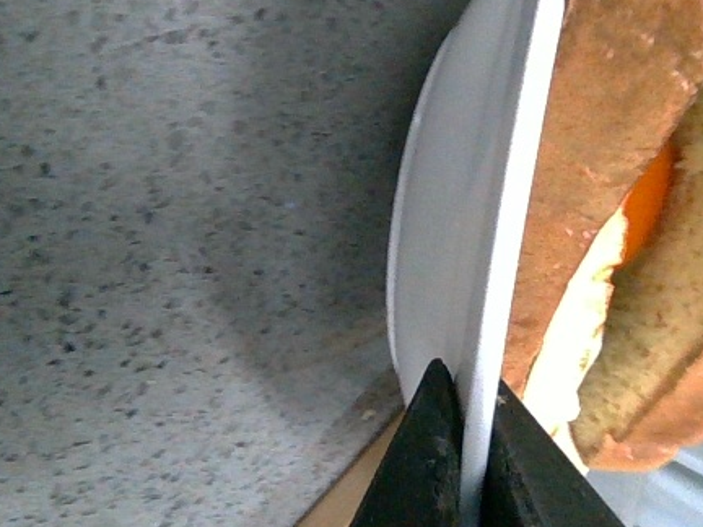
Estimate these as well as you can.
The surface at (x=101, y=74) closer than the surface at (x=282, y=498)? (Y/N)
Y
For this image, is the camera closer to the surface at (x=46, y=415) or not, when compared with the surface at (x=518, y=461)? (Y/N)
N
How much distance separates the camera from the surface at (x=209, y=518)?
16.9 cm
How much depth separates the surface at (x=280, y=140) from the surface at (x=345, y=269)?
3.5 cm
